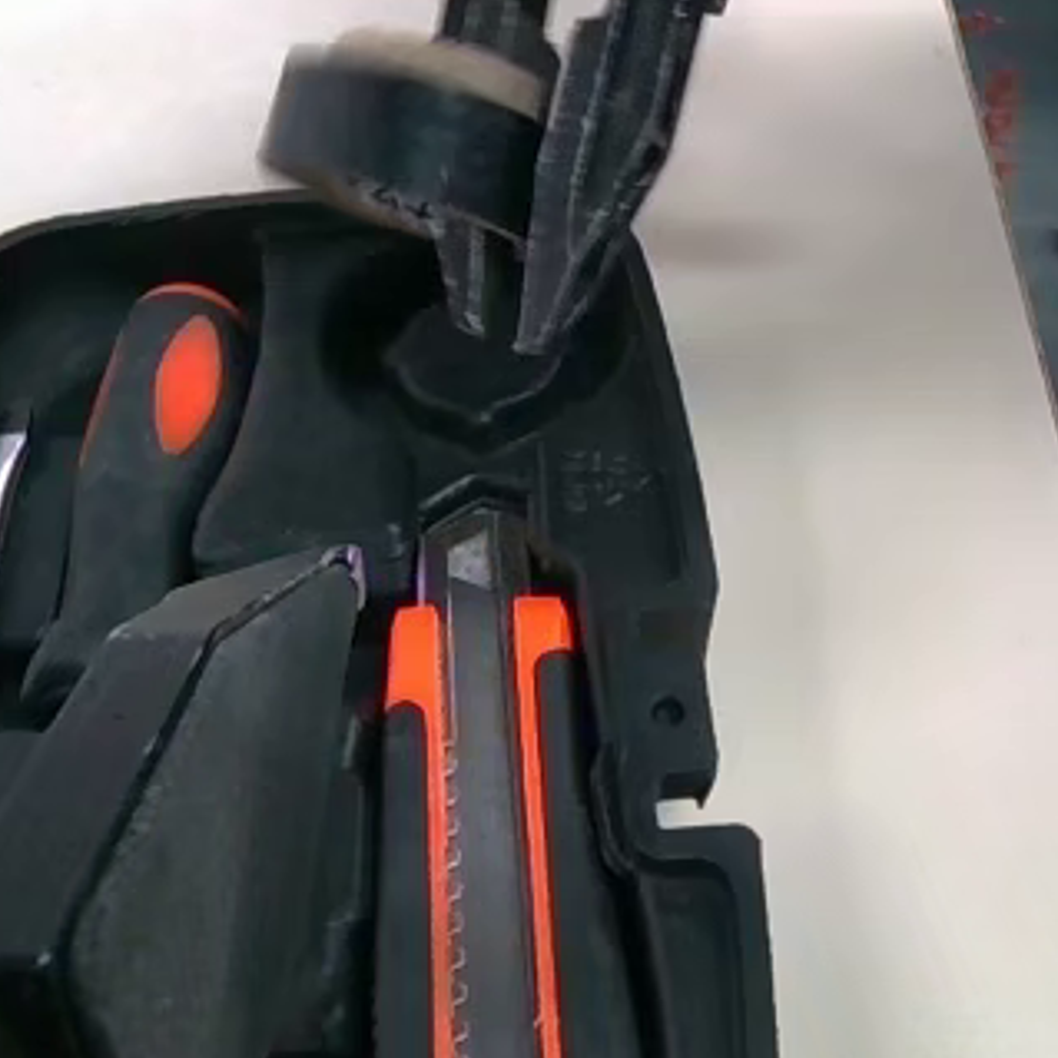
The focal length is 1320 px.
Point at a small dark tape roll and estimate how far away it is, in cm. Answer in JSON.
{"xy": [386, 117], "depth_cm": 19.9}
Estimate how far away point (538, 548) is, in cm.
21.3
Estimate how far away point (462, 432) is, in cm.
23.0
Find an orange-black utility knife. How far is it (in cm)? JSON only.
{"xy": [479, 950], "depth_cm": 17.2}
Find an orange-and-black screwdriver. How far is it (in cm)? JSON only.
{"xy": [147, 439], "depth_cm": 22.2}
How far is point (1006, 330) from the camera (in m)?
0.266
